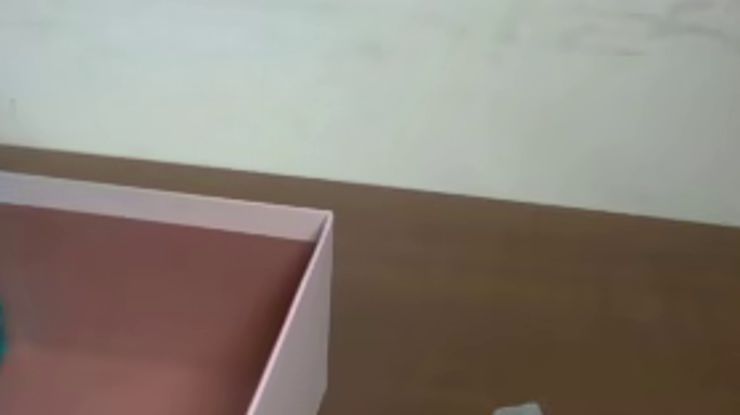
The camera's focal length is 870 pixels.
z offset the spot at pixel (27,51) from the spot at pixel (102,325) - 226 mm
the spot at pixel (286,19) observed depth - 600 mm
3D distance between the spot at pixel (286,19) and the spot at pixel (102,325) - 274 mm
